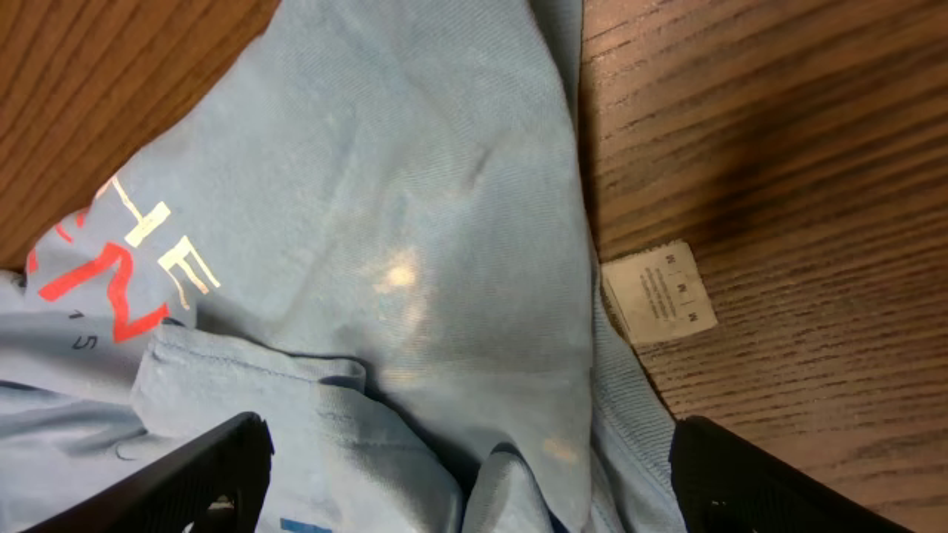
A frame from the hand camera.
Give the horizontal direction the white tag has to move in to be centred in the image.
left
In camera terms, the target is the white tag @ (653, 286): what left/right, up/down and forward/back move should the grey garment @ (344, 219) make to get there?
right by 9.2 cm, down by 2.1 cm, back by 2.4 cm
Considering only width, is the white tag too wide to pass between fingers opened to 1.1 cm? True or false?
true
